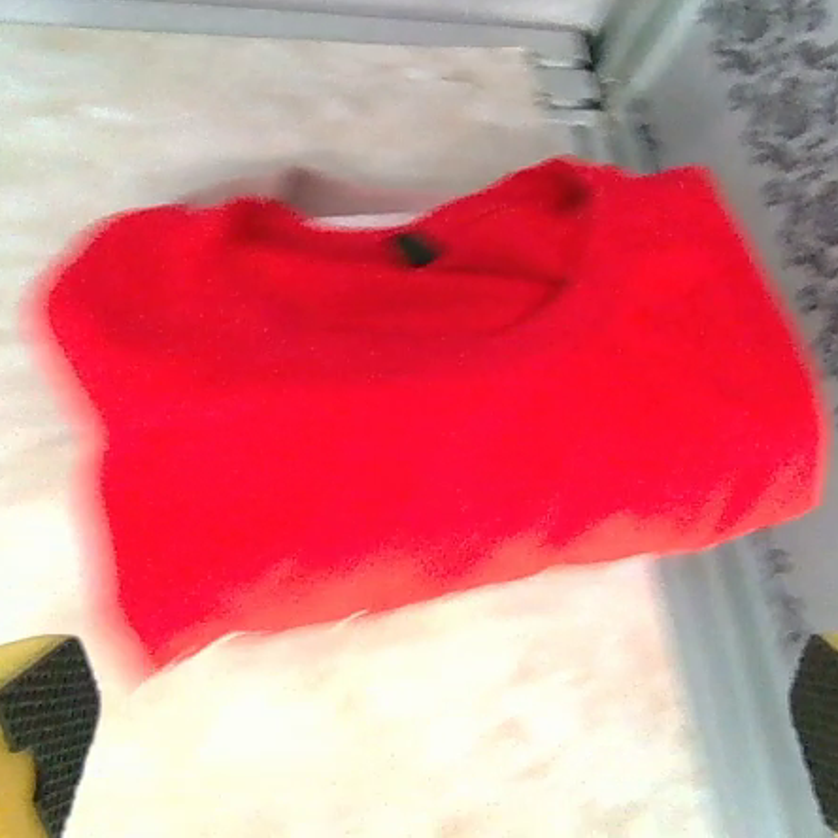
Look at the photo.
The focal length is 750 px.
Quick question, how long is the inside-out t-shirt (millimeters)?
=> 265 mm.
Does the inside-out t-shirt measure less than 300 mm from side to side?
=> Yep.
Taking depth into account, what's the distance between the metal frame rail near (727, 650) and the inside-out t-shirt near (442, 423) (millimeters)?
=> 201 mm.
